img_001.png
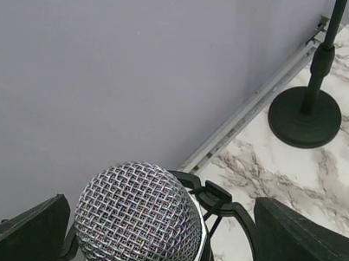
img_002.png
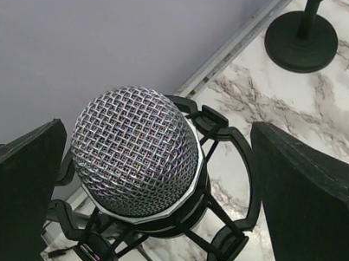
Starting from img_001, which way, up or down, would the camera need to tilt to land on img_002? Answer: down
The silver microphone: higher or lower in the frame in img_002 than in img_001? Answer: higher
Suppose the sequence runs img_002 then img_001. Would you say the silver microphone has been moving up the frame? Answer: no
